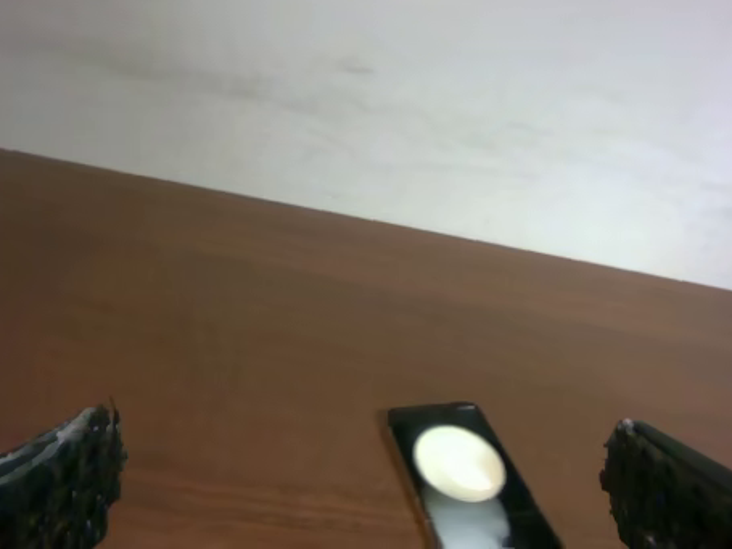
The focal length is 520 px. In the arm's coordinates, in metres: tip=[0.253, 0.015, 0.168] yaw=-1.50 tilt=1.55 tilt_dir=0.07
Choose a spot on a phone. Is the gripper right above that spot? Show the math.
Phone: pixel (496, 524)
Spot straight below the gripper: below the picture
Offset right in the picture ≈ 0.101 m
Offset up in the picture ≈ 0.123 m
Picture right, in the arm's axes = (cos(yaw), sin(yaw)) = (cos(-1.50), sin(-1.50)) = (0.071, -0.997)
Picture up, in the arm's axes = (-sin(yaw), cos(yaw)) = (0.997, 0.071)
Move = offset right × picture right + offset up × picture up = 0.101 × (0.071, -0.997) + 0.123 × (0.997, 0.071) = (0.130, -0.092) m
Target = tip + move = (0.253, 0.015) + (0.130, -0.092) = (0.383, -0.077) m
Length of the move = √(0.130² + (-0.092)²) = 0.159 m
Lined up (within 0.02 m)? 0.159 ≥ 0.02, so no
